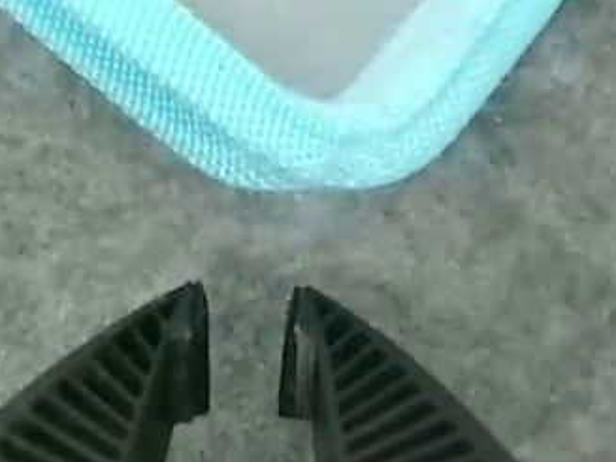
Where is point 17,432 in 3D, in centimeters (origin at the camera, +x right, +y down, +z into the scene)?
(-3.3, 2.3, 9.6)

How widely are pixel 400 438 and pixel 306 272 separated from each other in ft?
0.144

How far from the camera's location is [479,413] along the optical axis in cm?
14.5

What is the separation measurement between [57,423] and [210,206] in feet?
0.159

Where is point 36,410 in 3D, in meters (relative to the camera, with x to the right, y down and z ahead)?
(-0.032, 0.021, 0.100)

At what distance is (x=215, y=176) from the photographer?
13.1cm

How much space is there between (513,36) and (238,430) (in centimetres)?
7.6

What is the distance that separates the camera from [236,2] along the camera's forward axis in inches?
5.49

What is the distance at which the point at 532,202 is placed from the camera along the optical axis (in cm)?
14.7

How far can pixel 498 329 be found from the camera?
5.72 inches

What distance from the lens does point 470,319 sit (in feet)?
0.474

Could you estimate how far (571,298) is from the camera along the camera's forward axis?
14.7 cm

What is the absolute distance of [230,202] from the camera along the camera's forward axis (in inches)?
5.46

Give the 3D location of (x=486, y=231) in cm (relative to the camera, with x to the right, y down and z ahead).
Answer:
(3.0, 0.0, 14.5)

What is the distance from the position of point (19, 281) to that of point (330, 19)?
6.6cm

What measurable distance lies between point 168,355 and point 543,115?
3.06 inches

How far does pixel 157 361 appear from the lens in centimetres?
10.9

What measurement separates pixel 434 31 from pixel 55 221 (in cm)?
6.8
